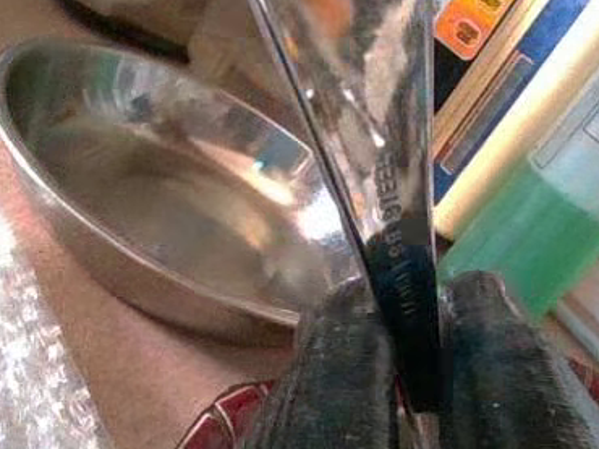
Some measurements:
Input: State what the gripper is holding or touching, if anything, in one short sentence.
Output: The gripper is holding a shiny, reflective metal object with dark lettering on it.
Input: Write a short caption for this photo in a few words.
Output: Gripper at work on a cluttered tabletop
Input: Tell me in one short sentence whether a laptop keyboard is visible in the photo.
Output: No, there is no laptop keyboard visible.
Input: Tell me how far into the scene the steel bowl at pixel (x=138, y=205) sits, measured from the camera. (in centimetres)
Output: 25.2
